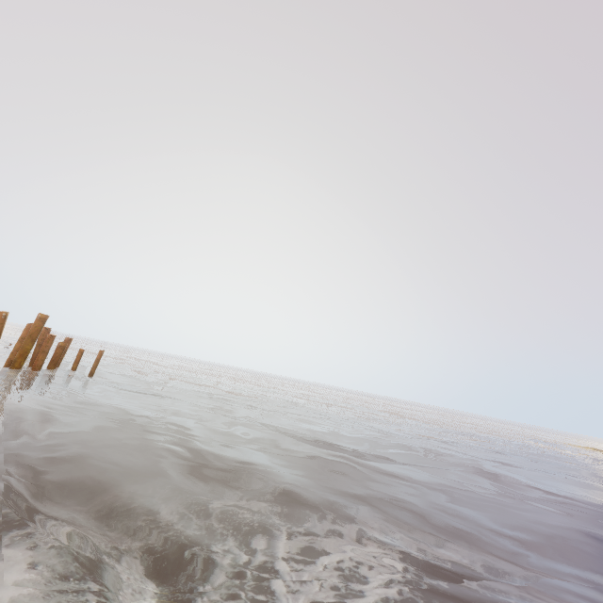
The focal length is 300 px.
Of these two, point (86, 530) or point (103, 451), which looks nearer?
point (86, 530)

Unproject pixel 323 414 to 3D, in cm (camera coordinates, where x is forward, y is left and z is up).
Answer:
(2553, -187, -953)

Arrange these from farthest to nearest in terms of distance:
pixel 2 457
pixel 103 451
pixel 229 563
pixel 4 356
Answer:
1. pixel 4 356
2. pixel 103 451
3. pixel 2 457
4. pixel 229 563

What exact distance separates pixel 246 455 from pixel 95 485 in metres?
4.36

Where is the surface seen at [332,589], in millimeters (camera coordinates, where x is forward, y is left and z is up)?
(3842, -390, -3668)

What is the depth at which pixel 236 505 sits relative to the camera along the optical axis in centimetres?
564

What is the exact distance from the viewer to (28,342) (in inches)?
376

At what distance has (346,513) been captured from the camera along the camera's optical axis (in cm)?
622

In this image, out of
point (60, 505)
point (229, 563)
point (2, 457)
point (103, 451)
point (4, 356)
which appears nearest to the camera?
point (229, 563)

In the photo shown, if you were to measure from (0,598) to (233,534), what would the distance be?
266 cm

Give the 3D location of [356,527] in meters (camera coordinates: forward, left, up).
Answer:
(5.71, -1.04, -4.28)

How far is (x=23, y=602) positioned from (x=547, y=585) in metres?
7.24

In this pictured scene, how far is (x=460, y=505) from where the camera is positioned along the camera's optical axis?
8242mm

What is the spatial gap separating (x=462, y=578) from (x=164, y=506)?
4884 mm

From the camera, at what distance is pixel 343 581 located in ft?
13.2

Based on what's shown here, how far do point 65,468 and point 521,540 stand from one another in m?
9.63

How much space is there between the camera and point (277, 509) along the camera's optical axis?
5812 millimetres

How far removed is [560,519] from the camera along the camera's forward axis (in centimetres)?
874

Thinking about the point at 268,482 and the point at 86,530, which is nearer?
the point at 86,530

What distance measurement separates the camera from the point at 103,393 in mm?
14703

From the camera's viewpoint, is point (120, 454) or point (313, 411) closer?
point (120, 454)

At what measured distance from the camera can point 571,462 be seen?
85.8 feet

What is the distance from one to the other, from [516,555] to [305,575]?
4.70m
